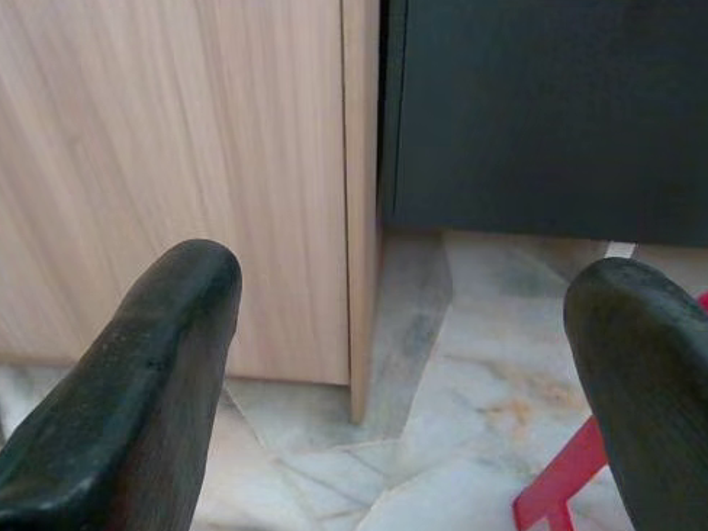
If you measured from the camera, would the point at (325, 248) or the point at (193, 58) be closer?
the point at (193, 58)
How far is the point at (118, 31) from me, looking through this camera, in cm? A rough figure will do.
about 46 cm
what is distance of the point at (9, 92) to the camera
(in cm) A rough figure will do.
about 51 cm
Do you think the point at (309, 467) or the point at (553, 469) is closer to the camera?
the point at (553, 469)
